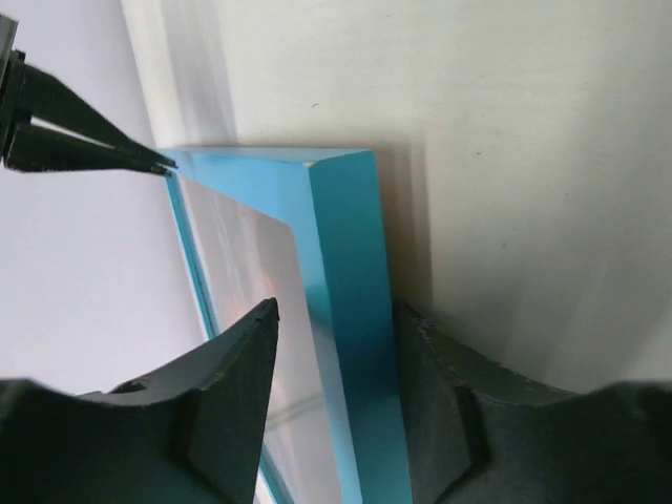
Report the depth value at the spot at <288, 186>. 12.3 centimetres
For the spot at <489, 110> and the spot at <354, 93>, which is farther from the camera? The spot at <354, 93>
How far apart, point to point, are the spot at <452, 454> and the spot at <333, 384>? 7.1 centimetres
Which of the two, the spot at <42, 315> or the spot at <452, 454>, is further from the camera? The spot at <42, 315>
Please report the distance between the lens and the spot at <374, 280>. 12.3 centimetres
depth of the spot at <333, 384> 13.6 centimetres
